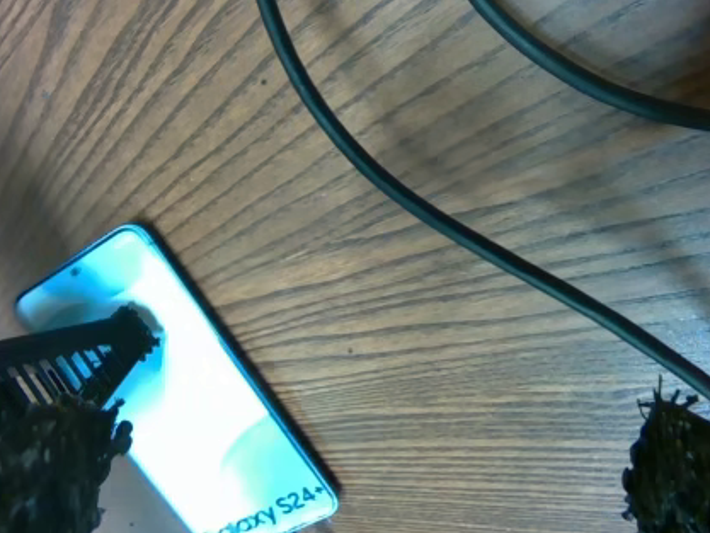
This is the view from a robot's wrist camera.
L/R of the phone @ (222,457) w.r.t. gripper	Left.
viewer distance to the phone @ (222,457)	26.2 cm.
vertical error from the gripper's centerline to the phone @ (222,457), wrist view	Down: 13.8 cm.
